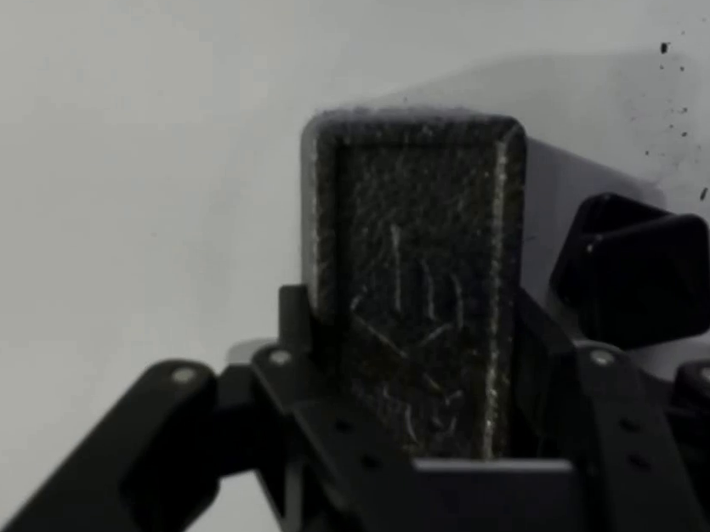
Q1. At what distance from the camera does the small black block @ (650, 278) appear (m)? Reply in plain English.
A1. The distance between the lens and the small black block @ (650, 278) is 0.170 m.

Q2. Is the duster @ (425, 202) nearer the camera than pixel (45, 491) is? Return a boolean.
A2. false

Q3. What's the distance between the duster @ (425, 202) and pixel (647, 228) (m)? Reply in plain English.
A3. The distance from the duster @ (425, 202) to pixel (647, 228) is 0.064 m.

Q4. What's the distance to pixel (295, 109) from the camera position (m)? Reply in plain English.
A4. Pixel (295, 109) appears at a camera distance of 0.166 m.

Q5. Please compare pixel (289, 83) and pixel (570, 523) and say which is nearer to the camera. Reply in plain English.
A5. Depth-wise, of pixel (289, 83) and pixel (570, 523), the nearer is pixel (570, 523).

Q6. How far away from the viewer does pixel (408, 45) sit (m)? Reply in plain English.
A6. Along the camera's viewing axis, pixel (408, 45) is 0.168 m out.

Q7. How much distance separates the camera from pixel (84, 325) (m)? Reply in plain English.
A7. Pixel (84, 325) has a depth from the camera of 0.168 m.

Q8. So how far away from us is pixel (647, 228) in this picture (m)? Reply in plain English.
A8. The range from the camera to pixel (647, 228) is 0.169 m.

